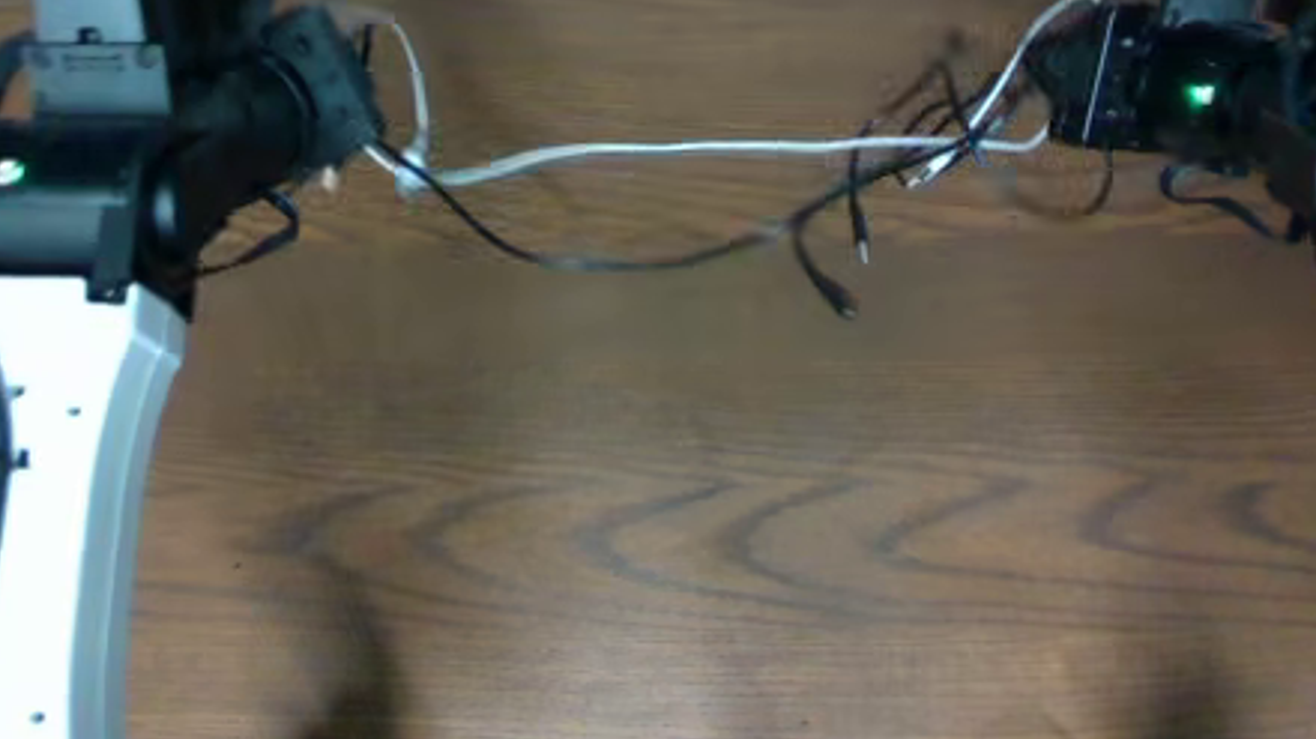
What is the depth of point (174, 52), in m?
0.504
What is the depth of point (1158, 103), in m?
0.606
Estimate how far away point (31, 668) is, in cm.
40.2
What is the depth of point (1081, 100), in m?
0.619
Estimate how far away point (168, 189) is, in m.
0.450
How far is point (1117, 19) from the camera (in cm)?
60.2
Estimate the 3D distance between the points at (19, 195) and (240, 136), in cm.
11.8
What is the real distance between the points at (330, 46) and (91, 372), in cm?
21.8
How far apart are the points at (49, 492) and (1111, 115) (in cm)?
46.6
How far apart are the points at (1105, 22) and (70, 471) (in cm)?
45.8
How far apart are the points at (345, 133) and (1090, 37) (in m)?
0.334
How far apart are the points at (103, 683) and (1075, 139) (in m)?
0.457
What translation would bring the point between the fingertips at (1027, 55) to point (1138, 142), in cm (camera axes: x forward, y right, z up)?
-8.2, 2.8, -5.6
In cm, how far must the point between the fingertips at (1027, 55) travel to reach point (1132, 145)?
10.4
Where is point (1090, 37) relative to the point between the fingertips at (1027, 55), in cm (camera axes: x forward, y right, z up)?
-10.3, -0.2, -1.2
